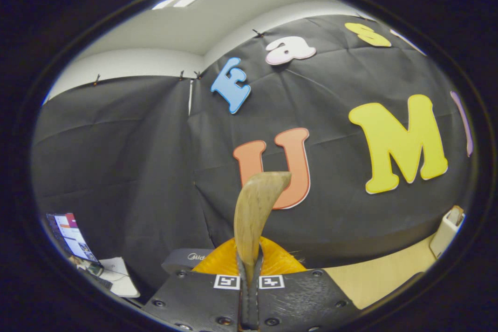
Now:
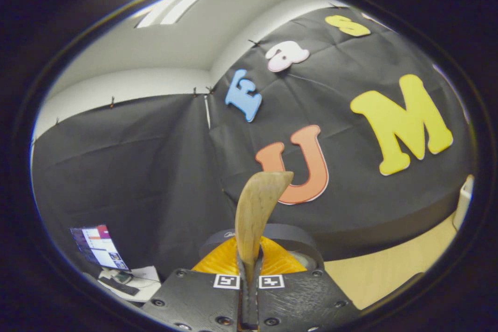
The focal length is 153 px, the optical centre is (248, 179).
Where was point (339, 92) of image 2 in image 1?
[339, 97]
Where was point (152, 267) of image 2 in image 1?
[120, 260]
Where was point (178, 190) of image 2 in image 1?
[146, 180]
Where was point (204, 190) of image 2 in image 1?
[174, 182]
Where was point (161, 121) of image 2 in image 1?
[141, 103]
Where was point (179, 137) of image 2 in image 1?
[156, 122]
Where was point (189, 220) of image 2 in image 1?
[156, 214]
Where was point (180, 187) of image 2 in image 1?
[150, 177]
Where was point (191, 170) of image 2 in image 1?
[162, 159]
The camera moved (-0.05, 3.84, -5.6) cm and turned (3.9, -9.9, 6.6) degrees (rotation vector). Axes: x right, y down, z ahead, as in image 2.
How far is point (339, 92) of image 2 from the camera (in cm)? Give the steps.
Match in image 1: (339, 97)
Lens distortion: too large to triangulate
Estimated depth ≈ 43.0 cm
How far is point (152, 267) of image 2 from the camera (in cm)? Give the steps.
Match in image 1: (120, 260)
Lens distortion: too large to triangulate
Estimated depth ≈ 68.2 cm
